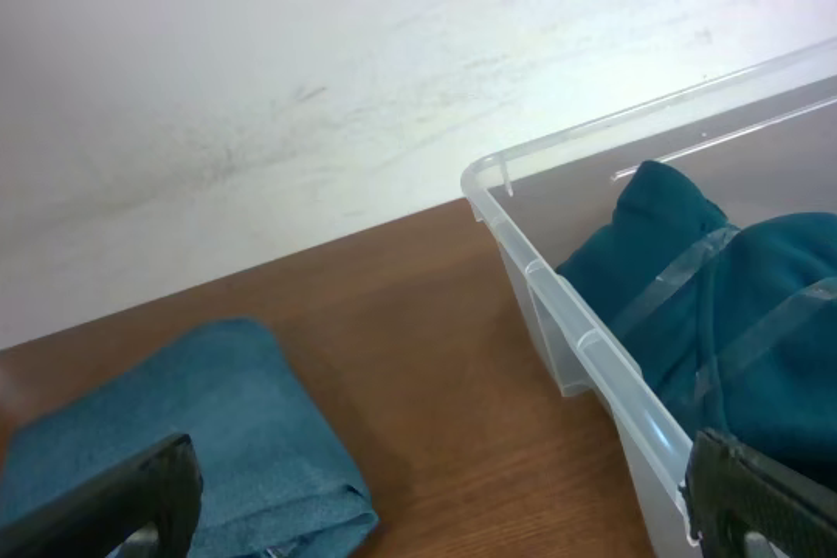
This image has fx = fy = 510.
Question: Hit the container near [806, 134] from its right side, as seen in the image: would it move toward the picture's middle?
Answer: yes

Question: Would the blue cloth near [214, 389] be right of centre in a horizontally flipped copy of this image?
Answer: yes

